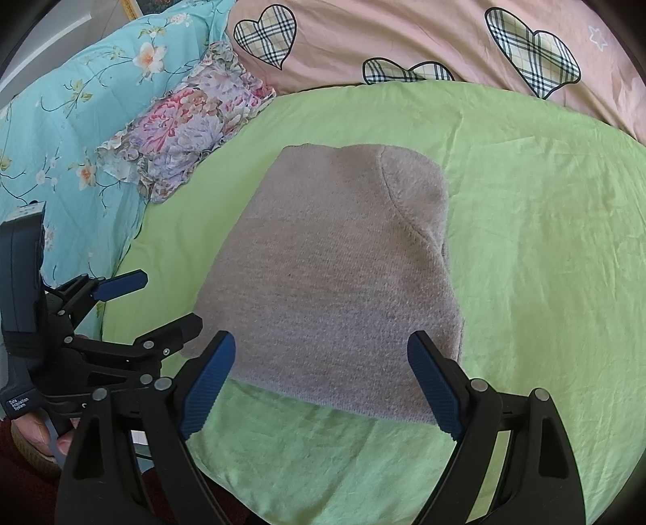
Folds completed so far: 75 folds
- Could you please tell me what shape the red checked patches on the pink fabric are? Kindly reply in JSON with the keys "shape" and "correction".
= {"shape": "heart", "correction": "The checked patches are not red; they are mostly white or cream with dark lines."}
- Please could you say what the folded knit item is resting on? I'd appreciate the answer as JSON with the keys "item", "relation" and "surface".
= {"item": "folded knit item", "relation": "on", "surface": "green sheet"}
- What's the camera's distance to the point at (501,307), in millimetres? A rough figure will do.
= 195
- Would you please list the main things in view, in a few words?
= Folded fabric, bedding, ruffled floral fabric, black grippers, part of a hand
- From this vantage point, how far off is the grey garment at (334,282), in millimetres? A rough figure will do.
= 195
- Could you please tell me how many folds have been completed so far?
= 75 folds
